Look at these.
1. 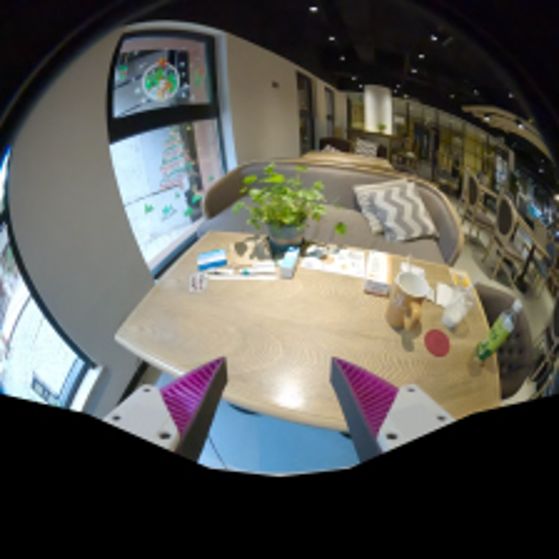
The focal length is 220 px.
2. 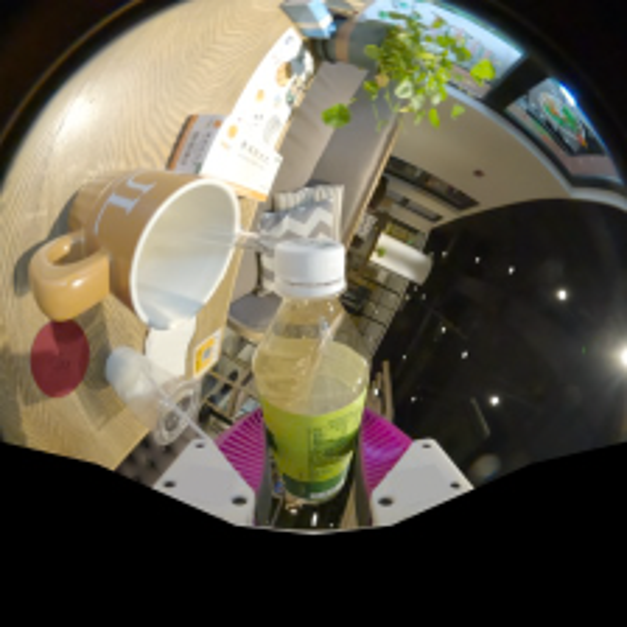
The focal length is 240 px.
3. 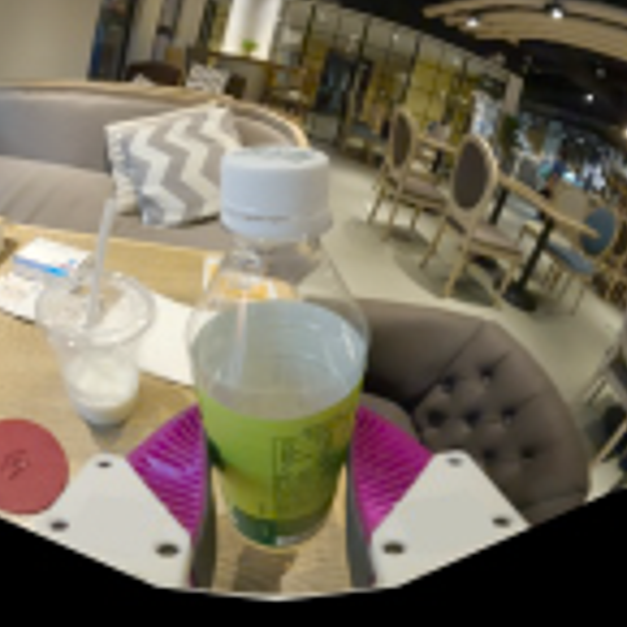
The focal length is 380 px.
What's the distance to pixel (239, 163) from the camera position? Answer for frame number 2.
~0.221 meters
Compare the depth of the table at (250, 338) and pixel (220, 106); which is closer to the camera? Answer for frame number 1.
The table at (250, 338)
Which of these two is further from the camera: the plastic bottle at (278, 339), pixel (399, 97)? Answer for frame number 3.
Pixel (399, 97)
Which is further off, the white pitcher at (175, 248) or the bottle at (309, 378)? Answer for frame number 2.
The white pitcher
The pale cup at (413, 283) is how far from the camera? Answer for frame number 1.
~0.483 meters
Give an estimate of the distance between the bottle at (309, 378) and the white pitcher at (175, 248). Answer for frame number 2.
~0.133 meters
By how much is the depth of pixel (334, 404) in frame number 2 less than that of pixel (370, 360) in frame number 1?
0.357 meters
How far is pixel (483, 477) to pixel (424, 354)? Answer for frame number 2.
~2.859 meters
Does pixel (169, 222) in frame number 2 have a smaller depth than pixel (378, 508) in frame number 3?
No
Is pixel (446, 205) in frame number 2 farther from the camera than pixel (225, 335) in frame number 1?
Yes
